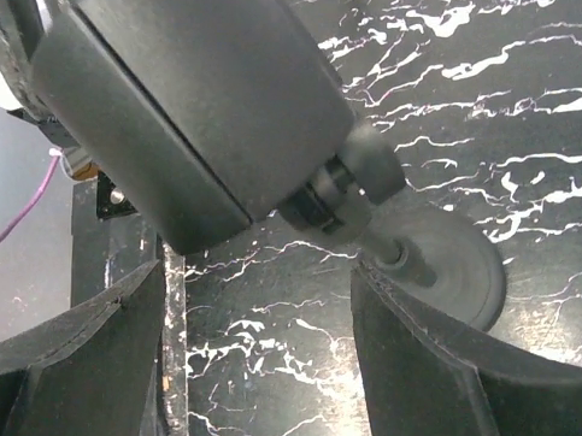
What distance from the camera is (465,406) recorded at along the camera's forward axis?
0.222ft

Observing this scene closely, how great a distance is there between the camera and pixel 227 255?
0.46 meters

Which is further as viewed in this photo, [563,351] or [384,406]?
[563,351]

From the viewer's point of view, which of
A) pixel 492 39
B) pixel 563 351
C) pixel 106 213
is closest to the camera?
pixel 563 351

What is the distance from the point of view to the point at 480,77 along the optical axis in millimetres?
408

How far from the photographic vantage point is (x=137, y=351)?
0.382 ft

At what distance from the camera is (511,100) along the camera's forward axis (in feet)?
1.29

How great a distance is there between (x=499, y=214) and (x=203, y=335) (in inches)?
11.05

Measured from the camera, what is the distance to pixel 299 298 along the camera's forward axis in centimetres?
42.2

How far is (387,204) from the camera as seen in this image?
16.22 inches

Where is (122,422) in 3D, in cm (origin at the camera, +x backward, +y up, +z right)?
(-10.4, -4.6, -3.8)

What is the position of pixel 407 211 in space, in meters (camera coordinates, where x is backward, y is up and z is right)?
(-0.404, 0.006, 0.098)

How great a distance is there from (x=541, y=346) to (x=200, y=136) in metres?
0.35

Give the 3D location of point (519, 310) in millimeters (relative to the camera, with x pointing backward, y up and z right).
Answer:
(-355, -67, 167)

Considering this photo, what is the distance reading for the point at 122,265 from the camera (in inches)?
20.08

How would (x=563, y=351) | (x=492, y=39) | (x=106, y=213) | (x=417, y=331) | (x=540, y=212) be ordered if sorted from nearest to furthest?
(x=417, y=331) < (x=563, y=351) < (x=540, y=212) < (x=492, y=39) < (x=106, y=213)

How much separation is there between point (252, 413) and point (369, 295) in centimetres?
32.8

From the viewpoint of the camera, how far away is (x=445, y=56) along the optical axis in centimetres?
42.5

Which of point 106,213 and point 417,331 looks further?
point 106,213

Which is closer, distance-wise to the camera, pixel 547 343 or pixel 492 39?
pixel 547 343

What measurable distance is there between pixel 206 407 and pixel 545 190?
33.8 centimetres

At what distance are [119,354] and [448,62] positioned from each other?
1.320ft

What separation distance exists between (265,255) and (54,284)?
27.5 centimetres
